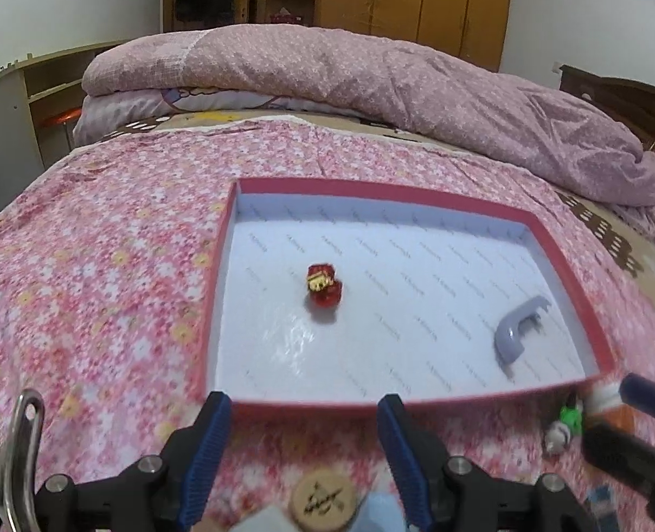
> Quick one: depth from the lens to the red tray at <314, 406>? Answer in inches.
About 5.1 inches
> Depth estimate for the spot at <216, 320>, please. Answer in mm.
About 178 millimetres
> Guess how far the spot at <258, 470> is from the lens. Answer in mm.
About 136 millimetres
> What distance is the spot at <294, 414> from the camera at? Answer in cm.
About 13.8 centimetres
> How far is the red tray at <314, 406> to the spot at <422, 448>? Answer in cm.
About 6.0 centimetres
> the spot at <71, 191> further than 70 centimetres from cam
No
